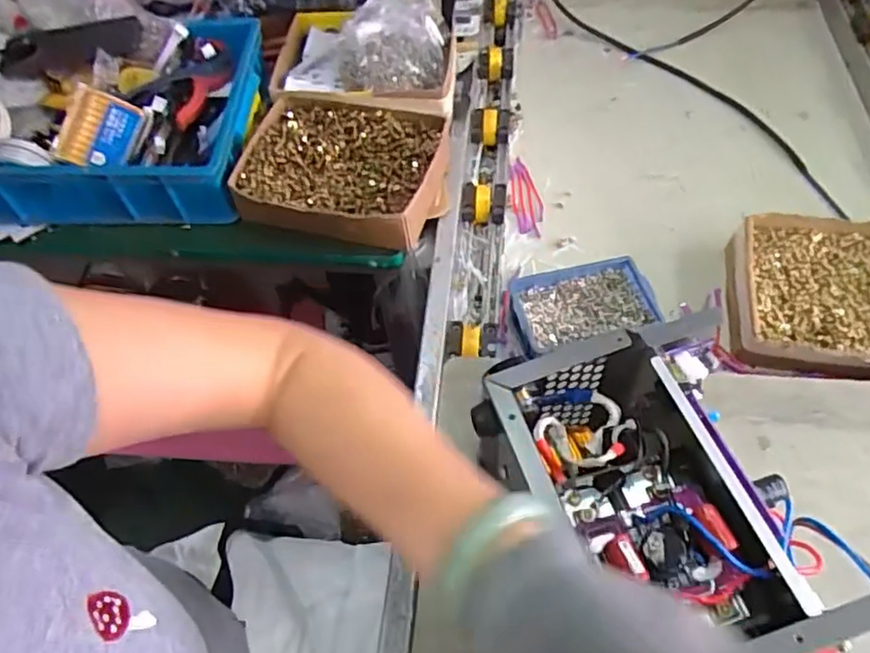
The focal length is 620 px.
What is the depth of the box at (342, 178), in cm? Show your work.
Edges: (233, 169), (442, 199)
Physical size ≈ 24.7 cm
Apparent size = √((442 − 233)² + (199 − 169)²) = 211 px
Distance = focal length × physical size / apparent size = 620 × 24.7 / 211 = 72.6 cm
